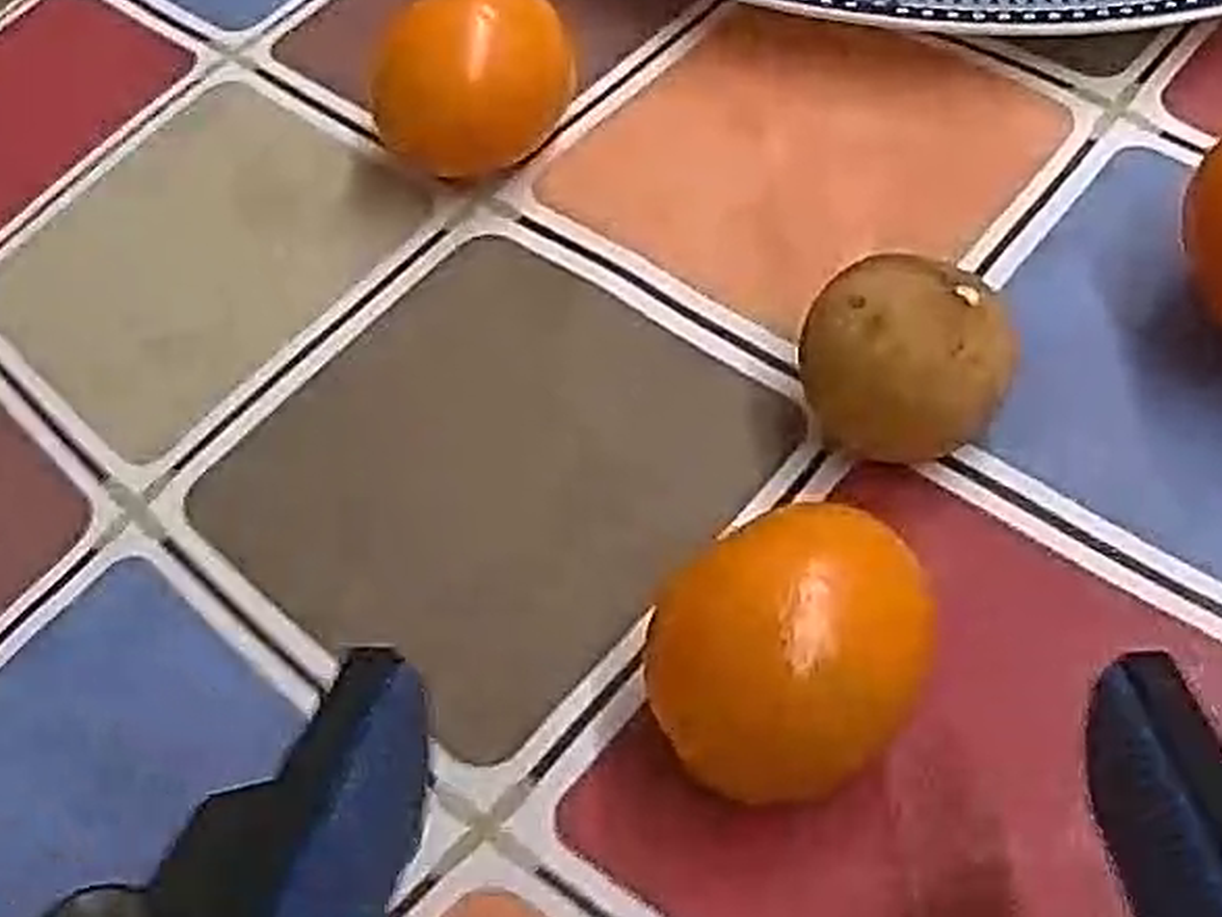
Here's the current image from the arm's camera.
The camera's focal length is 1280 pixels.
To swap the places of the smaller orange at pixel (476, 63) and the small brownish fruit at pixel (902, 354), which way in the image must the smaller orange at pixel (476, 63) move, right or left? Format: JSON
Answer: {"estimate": "right"}
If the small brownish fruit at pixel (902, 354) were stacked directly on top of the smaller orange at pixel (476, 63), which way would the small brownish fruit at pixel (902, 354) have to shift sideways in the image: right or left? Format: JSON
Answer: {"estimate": "left"}
